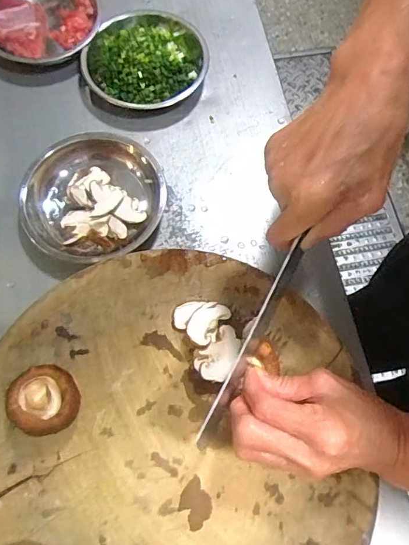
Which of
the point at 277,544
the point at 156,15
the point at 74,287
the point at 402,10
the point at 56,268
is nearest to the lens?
the point at 402,10

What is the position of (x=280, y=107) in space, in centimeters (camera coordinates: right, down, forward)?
(9.3, -20.3, 53.1)

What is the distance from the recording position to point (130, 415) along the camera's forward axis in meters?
0.373

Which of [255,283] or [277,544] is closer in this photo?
[277,544]

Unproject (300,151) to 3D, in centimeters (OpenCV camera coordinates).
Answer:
(6.4, -8.1, 28.9)

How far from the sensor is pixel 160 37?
519 millimetres

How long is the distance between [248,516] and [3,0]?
0.633 meters

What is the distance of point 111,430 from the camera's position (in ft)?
1.211

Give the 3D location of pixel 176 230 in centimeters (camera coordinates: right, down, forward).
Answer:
(-3.1, -4.6, 47.1)

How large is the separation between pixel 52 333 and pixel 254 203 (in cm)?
25.5

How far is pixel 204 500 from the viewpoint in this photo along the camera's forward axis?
0.355m

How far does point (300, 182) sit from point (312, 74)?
56.49 inches

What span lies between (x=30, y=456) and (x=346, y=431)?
0.253m

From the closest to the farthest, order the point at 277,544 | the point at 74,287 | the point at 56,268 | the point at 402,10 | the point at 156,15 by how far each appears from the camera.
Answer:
the point at 402,10
the point at 277,544
the point at 74,287
the point at 56,268
the point at 156,15

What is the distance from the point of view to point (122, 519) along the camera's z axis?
34.7cm

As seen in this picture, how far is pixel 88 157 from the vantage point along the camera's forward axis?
482 mm

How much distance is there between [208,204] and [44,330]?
0.712 feet

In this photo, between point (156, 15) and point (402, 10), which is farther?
point (156, 15)

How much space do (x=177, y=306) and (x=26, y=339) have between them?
0.139m

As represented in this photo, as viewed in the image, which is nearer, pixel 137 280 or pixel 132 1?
pixel 137 280

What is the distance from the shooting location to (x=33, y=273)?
46.0cm

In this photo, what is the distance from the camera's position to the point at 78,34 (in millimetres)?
545

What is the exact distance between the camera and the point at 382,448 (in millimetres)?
317
